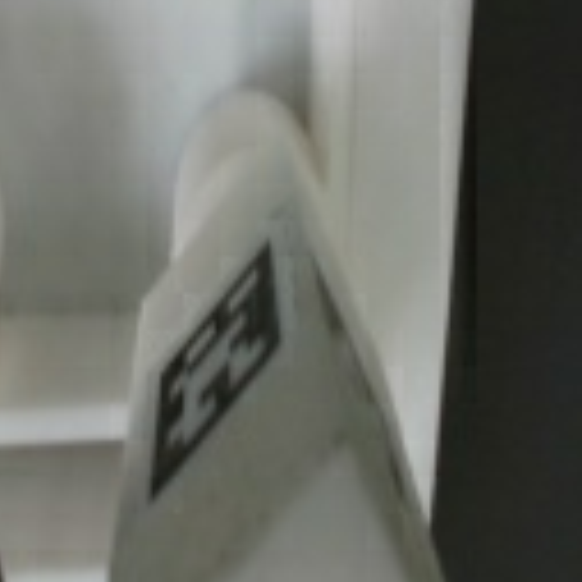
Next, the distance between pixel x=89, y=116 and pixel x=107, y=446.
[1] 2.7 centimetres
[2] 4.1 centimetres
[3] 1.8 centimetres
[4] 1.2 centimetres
2
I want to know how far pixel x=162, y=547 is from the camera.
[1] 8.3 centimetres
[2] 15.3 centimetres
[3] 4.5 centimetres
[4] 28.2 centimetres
1
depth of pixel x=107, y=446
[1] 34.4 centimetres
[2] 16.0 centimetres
2
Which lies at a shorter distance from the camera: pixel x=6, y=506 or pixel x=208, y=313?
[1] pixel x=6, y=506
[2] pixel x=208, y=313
2
